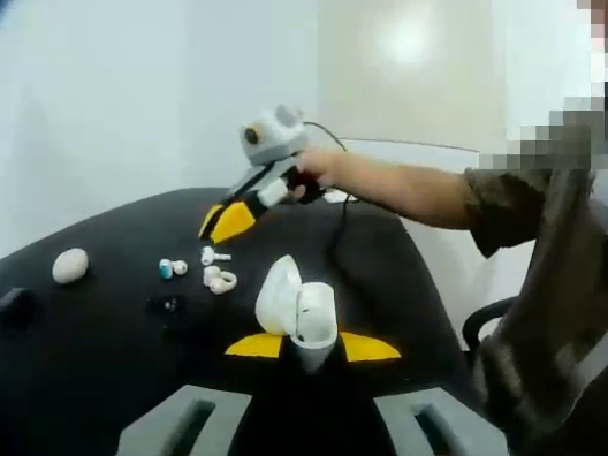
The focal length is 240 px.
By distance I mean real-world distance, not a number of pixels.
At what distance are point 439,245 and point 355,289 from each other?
0.622 m

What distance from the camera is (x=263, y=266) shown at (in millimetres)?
226

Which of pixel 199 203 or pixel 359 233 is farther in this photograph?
pixel 199 203

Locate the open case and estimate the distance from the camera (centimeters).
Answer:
(297, 305), 10.9 centimeters

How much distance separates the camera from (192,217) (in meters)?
0.406

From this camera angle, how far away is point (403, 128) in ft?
1.982

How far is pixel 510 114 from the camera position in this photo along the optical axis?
49.4cm

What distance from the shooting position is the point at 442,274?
2.305ft

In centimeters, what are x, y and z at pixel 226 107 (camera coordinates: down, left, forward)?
(-37.5, 24.8, 67.0)

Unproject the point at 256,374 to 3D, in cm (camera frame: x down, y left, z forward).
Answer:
(4.9, 1.6, 7.0)

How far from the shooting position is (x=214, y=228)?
0.238 metres

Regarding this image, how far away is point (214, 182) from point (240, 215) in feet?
1.919

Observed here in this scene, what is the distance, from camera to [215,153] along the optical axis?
726 mm

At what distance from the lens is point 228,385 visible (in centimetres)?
6.3

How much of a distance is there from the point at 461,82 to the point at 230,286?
2.542 feet

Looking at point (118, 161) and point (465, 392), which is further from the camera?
point (118, 161)

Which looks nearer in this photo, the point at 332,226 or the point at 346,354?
the point at 346,354

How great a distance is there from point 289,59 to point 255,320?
2.327ft
